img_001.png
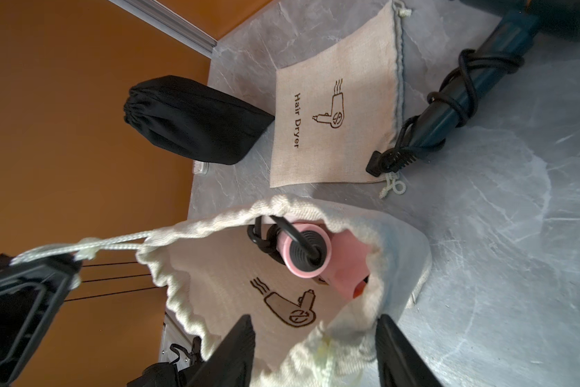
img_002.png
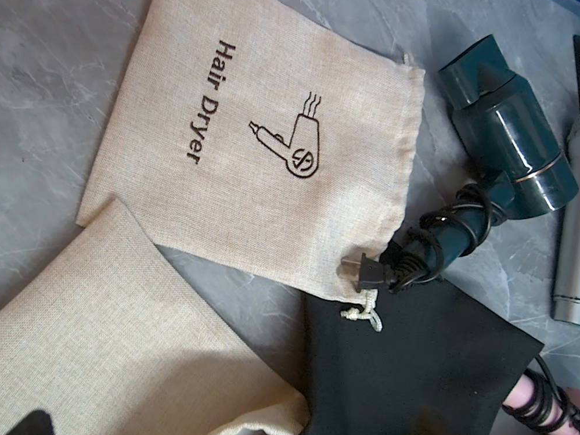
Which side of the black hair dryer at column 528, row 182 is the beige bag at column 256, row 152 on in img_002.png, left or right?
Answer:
left
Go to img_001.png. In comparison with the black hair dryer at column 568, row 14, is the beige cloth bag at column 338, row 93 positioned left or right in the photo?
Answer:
left
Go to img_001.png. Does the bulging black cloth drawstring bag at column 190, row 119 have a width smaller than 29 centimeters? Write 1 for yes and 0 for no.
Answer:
1
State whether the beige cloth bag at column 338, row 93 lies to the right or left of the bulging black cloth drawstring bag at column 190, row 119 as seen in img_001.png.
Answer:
right
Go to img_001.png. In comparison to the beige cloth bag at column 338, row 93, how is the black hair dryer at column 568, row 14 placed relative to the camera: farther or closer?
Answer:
closer
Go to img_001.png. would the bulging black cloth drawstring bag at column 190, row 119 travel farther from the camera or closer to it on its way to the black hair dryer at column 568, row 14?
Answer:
closer
